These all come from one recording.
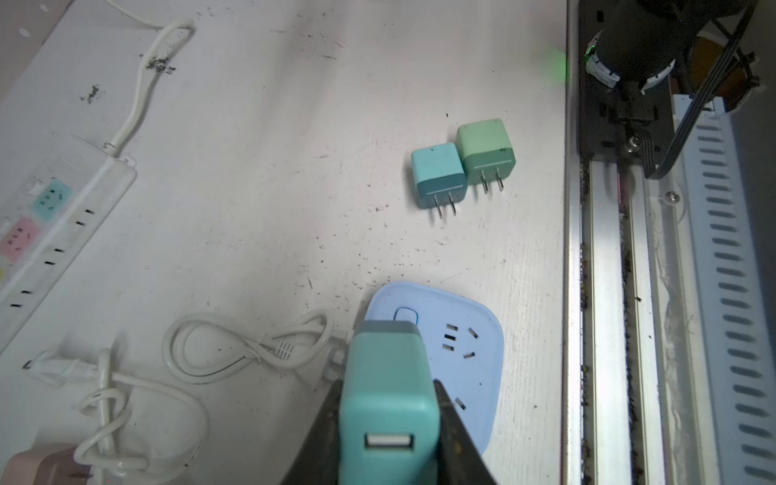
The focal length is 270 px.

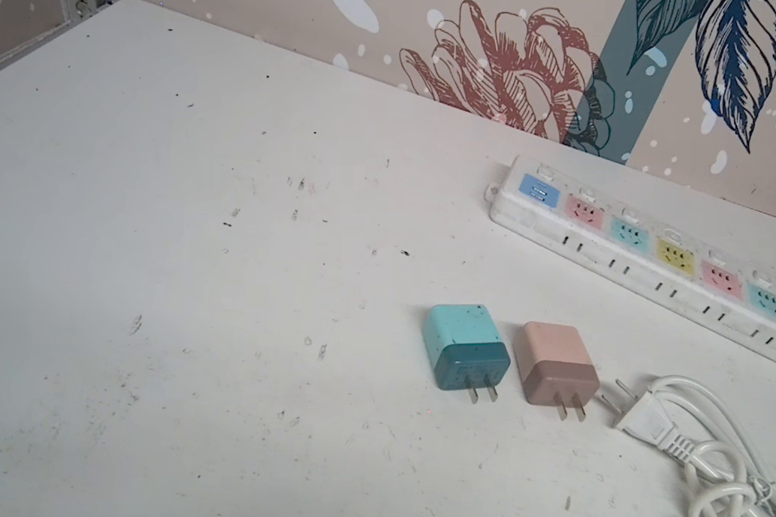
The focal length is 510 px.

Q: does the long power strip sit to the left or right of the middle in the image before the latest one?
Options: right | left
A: left
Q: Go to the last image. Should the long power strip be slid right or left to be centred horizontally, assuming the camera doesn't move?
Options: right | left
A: left
